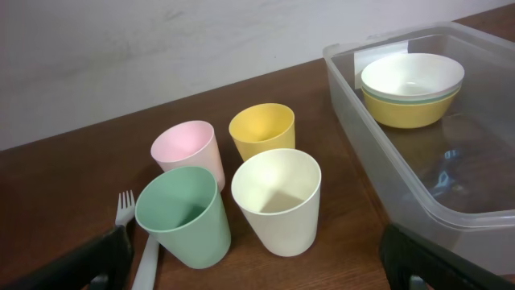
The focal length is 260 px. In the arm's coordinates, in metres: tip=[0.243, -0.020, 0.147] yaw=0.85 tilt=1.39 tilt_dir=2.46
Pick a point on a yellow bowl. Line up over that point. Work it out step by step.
Yellow bowl: at (405, 116)
Going straight down, the gripper lands: below the image
Error right in the image ≈ 0.160 m
Error up in the image ≈ 0.224 m
Image right, in the arm's axes = (cos(yaw), sin(yaw)) = (cos(0.85), sin(0.85)) = (0.660, 0.751)
Image up, in the arm's axes = (-sin(yaw), cos(yaw)) = (-0.751, 0.660)
Move = error right · image right + error up · image up = 0.160 · (0.660, 0.751) + 0.224 · (-0.751, 0.660) = (-0.063, 0.268) m
Goal = tip + move = (0.243, -0.020) + (-0.063, 0.268) = (0.180, 0.248) m
Distance to move = √((-0.063)² + 0.268²) = 0.275 m
Already lined up (within 0.02 m)? 0.275 ≥ 0.02, so no
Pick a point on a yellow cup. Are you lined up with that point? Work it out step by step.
Yellow cup: at (261, 126)
Going straight down, the gripper lands: below the image
Error right in the image ≈ -0.017 m
Error up in the image ≈ 0.229 m
Image right, in the arm's axes = (cos(yaw), sin(yaw)) = (cos(0.85), sin(0.85)) = (0.660, 0.751)
Image up, in the arm's axes = (-sin(yaw), cos(yaw)) = (-0.751, 0.660)
Move = error right · image right + error up · image up = -0.017 · (0.660, 0.751) + 0.229 · (-0.751, 0.660) = (-0.183, 0.138) m
Goal = tip + move = (0.243, -0.020) + (-0.183, 0.138) = (0.060, 0.118) m
Distance to move = √((-0.183)² + 0.138²) = 0.229 m
Lined up (within 0.02 m)? 0.229 ≥ 0.02, so no
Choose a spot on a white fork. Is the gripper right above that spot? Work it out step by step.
White fork: at (125, 200)
Going straight down, the gripper lands: below the image
Error right in the image ≈ -0.228 m
Error up in the image ≈ 0.193 m
Image right, in the arm's axes = (cos(yaw), sin(yaw)) = (cos(0.85), sin(0.85)) = (0.660, 0.751)
Image up, in the arm's axes = (-sin(yaw), cos(yaw)) = (-0.751, 0.660)
Move = error right · image right + error up · image up = -0.228 · (0.660, 0.751) + 0.193 · (-0.751, 0.660) = (-0.295, -0.044) m
Goal = tip + move = (0.243, -0.020) + (-0.295, -0.044) = (-0.052, -0.064) m
Distance to move = √((-0.295)² + (-0.044)²) = 0.298 m
Lined up (within 0.02 m)? 0.298 ≥ 0.02, so no
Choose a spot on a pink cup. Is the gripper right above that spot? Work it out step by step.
Pink cup: at (185, 147)
Going straight down, the gripper lands: below the image
Error right in the image ≈ -0.119 m
Error up in the image ≈ 0.215 m
Image right, in the arm's axes = (cos(yaw), sin(yaw)) = (cos(0.85), sin(0.85)) = (0.660, 0.751)
Image up, in the arm's axes = (-sin(yaw), cos(yaw)) = (-0.751, 0.660)
Move = error right · image right + error up · image up = -0.119 · (0.660, 0.751) + 0.215 · (-0.751, 0.660) = (-0.240, 0.053) m
Goal = tip + move = (0.243, -0.020) + (-0.240, 0.053) = (0.003, 0.033) m
Distance to move = √((-0.240)² + 0.053²) = 0.246 m
Lined up (within 0.02 m)? 0.246 ≥ 0.02, so no
